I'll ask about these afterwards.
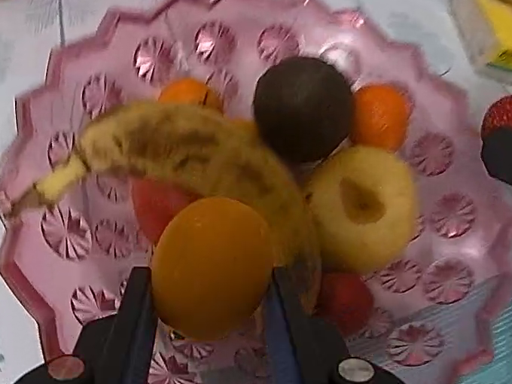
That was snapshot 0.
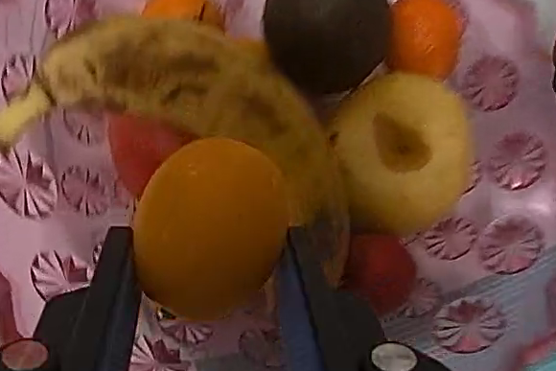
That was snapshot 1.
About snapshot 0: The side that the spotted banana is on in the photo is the left.
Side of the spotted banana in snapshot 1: left.
